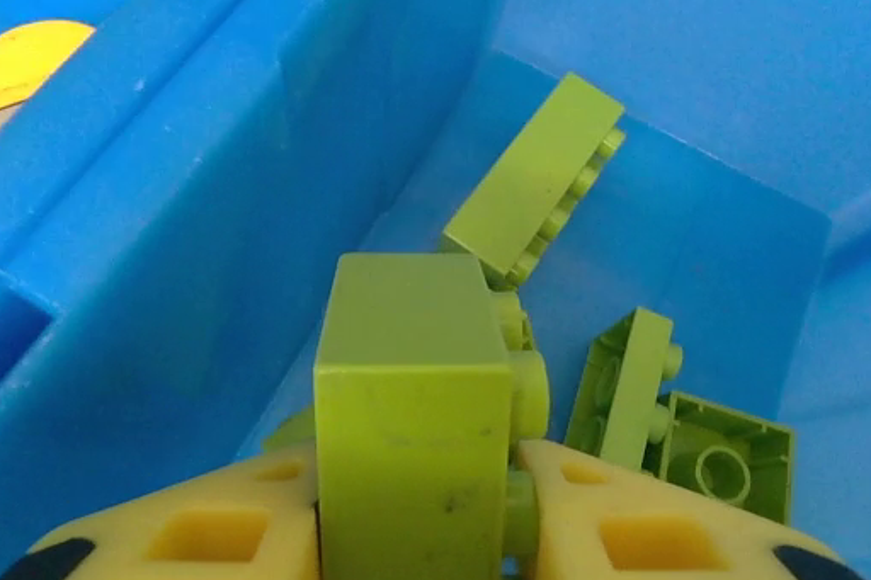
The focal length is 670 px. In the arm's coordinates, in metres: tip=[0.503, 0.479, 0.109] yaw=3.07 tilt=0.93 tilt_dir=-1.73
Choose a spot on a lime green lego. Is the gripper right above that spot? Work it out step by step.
Lime green lego: at (409, 419)
Where the gripper would land: (429, 470)
Gap right in the picture: about -0.006 m
Gap up in the picture: about 0.002 m
Picture right, in the arm's axes = (cos(yaw), sin(yaw)) = (cos(3.07), sin(3.07)) = (-0.997, 0.072)
Picture up, in the arm's axes = (-sin(yaw), cos(yaw)) = (-0.072, -0.997)
Move = gap right * picture right + gap up * picture up = -0.006 * (-0.997, 0.072) + 0.002 * (-0.072, -0.997) = (0.006, -0.002) m
New position = tip + move = (0.503, 0.479) + (0.006, -0.002) = (0.509, 0.477) m
Distance to move = sqrt(0.006^2 + (-0.002)^2) = 0.006 m
Lined up (within 0.02 m)? 0.006 < 0.02, so yes
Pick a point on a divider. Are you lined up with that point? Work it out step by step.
Divider: at (220, 147)
Where the gripper would land: (429, 470)
Gap right in the picture: about -0.030 m
Gap up in the picture: about 0.034 m
Picture right, in the arm's axes = (cos(yaw), sin(yaw)) = (cos(3.07), sin(3.07)) = (-0.997, 0.072)
Picture up, in the arm's axes = (-sin(yaw), cos(yaw)) = (-0.072, -0.997)
Move = gap right * picture right + gap up * picture up = -0.030 * (-0.997, 0.072) + 0.034 * (-0.072, -0.997) = (0.027, -0.036) m
New position = tip + move = (0.503, 0.479) + (0.027, -0.036) = (0.530, 0.443) m
Distance to move = sqrt(0.027^2 + (-0.036)^2) = 0.045 m
Lined up (within 0.02 m)? 0.045 >= 0.02, so no
